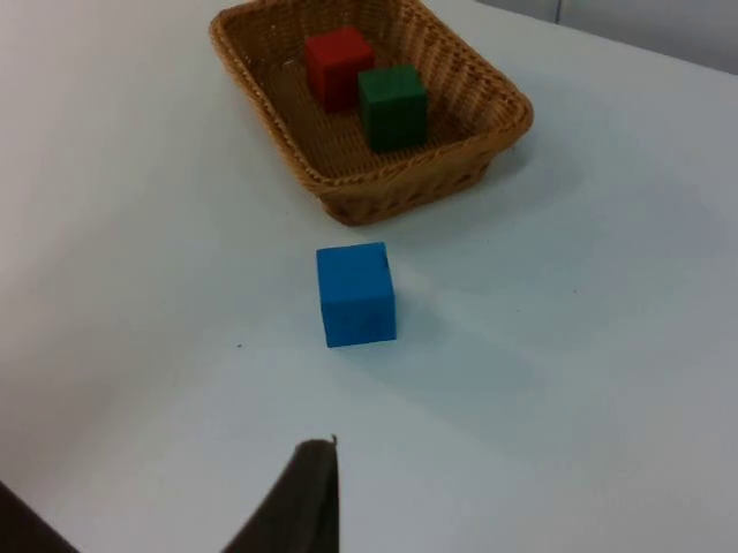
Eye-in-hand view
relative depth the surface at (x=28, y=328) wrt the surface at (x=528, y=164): -9.4 cm.
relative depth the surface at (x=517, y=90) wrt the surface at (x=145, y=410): 10.5 cm.
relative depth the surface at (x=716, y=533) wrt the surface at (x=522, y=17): -37.7 cm.
